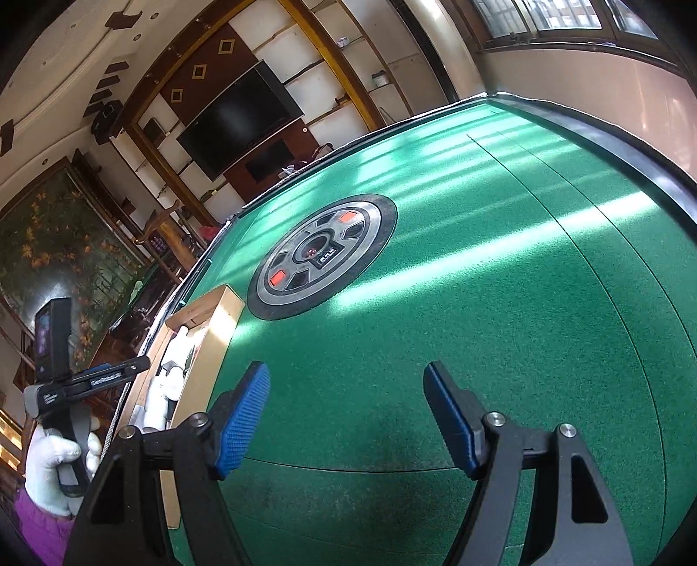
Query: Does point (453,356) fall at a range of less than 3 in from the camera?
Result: No
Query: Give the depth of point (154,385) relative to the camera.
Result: 265 mm
